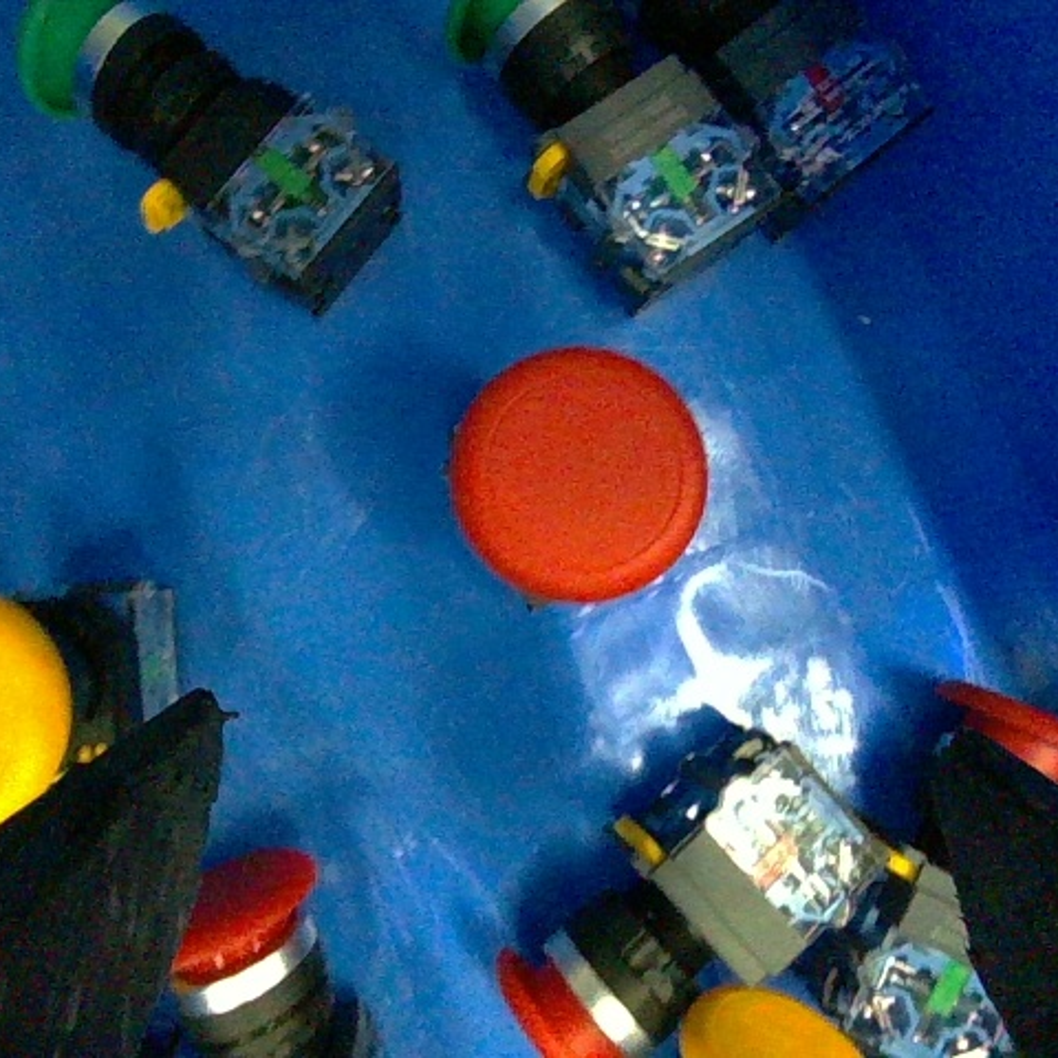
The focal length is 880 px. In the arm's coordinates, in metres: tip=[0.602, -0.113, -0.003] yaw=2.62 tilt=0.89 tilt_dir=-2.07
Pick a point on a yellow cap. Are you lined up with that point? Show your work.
Yellow cap: pixel (732, 1023)
Going straight down, the gripper lands at: (544, 793)
Gap right in the image ~ 0.033 m
Gap up in the image ~ -0.040 m
Image right, in the arm's axes = (cos(yaw), sin(yaw)) = (cos(2.62), sin(2.62)) = (-0.867, 0.498)
Image up, in the arm's axes = (-sin(yaw), cos(yaw)) = (-0.498, -0.867)
Move = gap right * image right + gap up * image up = 0.033 * (-0.867, 0.498) + (-0.040) * (-0.498, -0.867) = (-0.009, 0.051) m
New position = tip + move = (0.602, -0.113) + (-0.009, 0.051) = (0.593, -0.062) m
Length of the move = sqrt((-0.009)**2 + 0.051**2) = 0.052 m
Lined up (within 0.02 m)? 0.052 >= 0.02, so no
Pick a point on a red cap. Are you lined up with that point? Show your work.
Red cap: pixel (576, 452)
Going straight down, the gripper lands at: (544, 793)
Gap right in the image ~ 0.001 m
Gap up in the image ~ 0.039 m
Image right, in the arm's axes = (cos(yaw), sin(yaw)) = (cos(2.62), sin(2.62)) = (-0.867, 0.498)
Image up, in the arm's axes = (-sin(yaw), cos(yaw)) = (-0.498, -0.867)
Move = gap right * image right + gap up * image up = 0.001 * (-0.867, 0.498) + 0.039 * (-0.498, -0.867) = (-0.020, -0.033) m
New position = tip + move = (0.602, -0.113) + (-0.020, -0.033) = (0.582, -0.146) m
Length of the move = sqrt((-0.020)**2 + (-0.033)**2) = 0.039 m
Lined up (within 0.02 m)? 0.039 >= 0.02, so no
